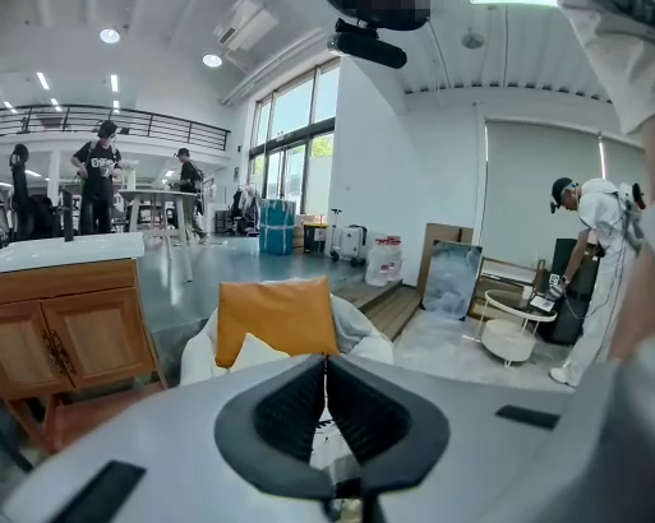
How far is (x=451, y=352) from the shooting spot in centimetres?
129.0

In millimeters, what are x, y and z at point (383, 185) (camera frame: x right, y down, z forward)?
(883, -1190, 2832)

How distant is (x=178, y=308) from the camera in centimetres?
101.9

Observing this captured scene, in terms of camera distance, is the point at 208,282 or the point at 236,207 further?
the point at 236,207

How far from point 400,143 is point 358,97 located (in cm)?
129.7

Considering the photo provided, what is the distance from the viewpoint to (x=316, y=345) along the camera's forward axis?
2.589 feet

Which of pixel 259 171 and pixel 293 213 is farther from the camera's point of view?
pixel 259 171

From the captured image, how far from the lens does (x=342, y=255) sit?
112.59 inches

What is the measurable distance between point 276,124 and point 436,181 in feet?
15.29

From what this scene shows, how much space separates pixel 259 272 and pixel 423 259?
2.16 m

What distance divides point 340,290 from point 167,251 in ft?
7.64

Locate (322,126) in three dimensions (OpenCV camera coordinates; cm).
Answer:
(-10.2, -292.6, 365.6)

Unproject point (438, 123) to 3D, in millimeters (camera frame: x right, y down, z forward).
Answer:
(1581, -1955, 2148)

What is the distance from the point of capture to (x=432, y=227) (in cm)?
244.9

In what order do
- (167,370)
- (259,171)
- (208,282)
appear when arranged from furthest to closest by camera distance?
1. (259,171)
2. (208,282)
3. (167,370)

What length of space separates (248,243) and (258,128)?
13.093ft

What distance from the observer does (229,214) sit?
565.5cm

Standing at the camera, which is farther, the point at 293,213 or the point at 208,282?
the point at 293,213

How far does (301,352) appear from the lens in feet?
2.50

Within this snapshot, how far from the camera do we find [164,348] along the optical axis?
75.2 cm

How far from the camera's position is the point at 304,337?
0.79 m

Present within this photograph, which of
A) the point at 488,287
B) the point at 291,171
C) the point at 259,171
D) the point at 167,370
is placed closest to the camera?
the point at 167,370

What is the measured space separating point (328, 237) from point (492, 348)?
2709mm
